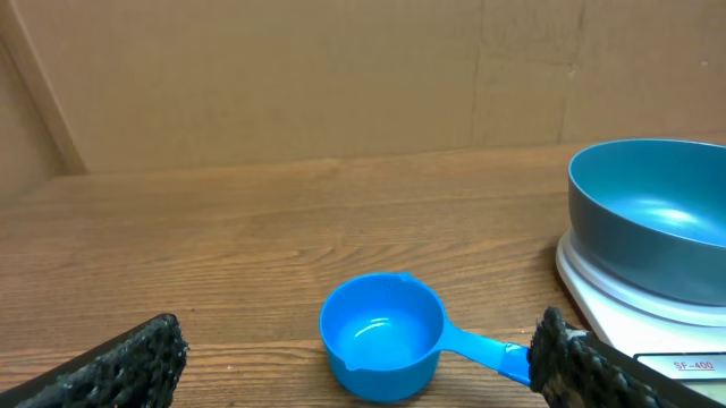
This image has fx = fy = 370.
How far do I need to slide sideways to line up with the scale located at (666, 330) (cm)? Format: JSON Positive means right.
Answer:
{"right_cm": 21.4}
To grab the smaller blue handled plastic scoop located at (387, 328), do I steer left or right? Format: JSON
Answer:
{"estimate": "right"}
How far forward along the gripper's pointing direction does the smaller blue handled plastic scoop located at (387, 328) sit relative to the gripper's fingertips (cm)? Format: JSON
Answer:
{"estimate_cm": 15.2}
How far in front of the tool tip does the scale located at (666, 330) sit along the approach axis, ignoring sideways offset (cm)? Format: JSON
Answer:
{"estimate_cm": 12.2}
